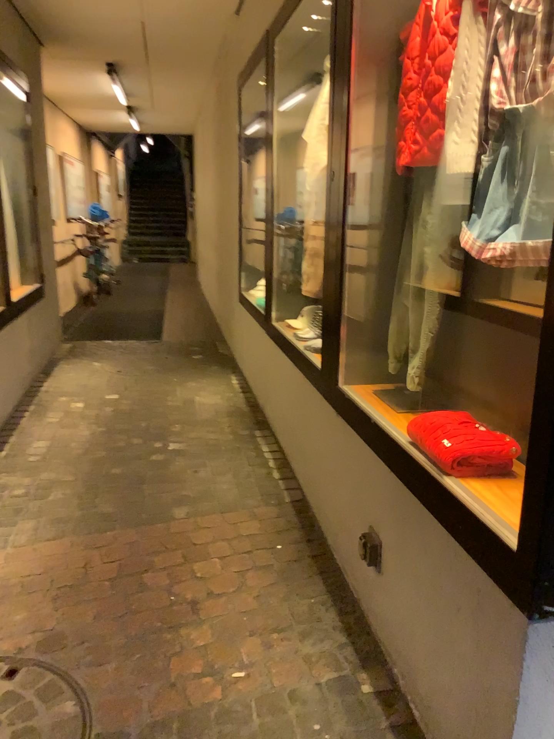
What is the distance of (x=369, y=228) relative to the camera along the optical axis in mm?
2070

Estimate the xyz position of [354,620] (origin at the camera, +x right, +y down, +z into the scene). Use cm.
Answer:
(25, 82, 195)

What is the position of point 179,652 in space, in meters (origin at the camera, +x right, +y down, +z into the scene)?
(-0.28, 0.85, 1.80)

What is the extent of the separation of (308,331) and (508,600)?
1517mm

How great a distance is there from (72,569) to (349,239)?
1515mm

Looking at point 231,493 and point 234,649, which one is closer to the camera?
point 234,649

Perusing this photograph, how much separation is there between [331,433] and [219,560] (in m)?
0.63

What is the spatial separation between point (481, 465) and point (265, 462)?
5.98ft

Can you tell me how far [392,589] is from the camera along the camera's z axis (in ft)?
5.51

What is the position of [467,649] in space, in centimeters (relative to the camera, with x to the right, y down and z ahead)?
(40, 60, 126)

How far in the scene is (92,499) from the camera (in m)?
2.69

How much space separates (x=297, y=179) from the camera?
3051 millimetres

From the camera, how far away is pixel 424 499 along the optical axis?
1458mm

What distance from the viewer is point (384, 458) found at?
171cm

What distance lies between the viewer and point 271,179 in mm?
3475

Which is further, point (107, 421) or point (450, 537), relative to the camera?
point (107, 421)

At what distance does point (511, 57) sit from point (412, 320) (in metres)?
0.74

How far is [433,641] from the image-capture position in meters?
1.43

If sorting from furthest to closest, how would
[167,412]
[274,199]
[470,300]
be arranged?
[167,412], [274,199], [470,300]

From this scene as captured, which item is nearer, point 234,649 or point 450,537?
point 450,537

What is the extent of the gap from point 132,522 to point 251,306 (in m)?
1.83

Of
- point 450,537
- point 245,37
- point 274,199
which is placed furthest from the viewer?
point 245,37

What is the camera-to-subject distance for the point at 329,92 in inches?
81.9
